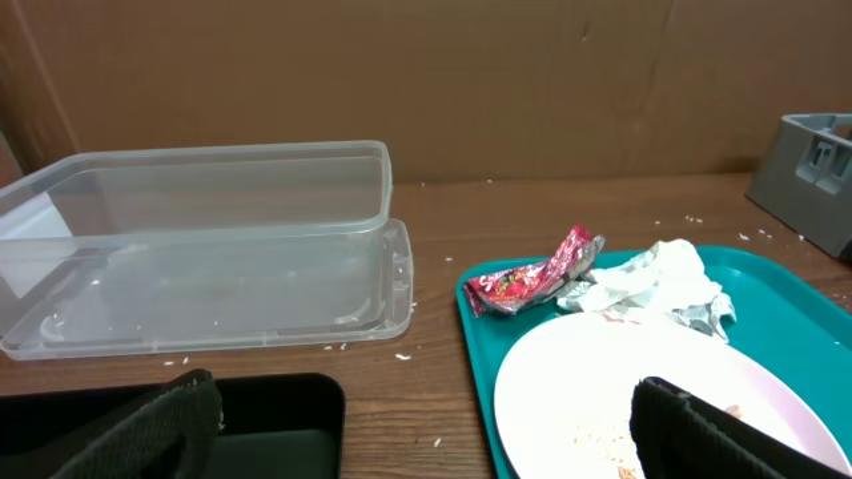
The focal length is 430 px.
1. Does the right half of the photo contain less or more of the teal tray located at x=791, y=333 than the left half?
more
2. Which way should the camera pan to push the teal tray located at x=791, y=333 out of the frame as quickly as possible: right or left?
left
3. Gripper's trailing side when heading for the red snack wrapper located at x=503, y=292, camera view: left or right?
left
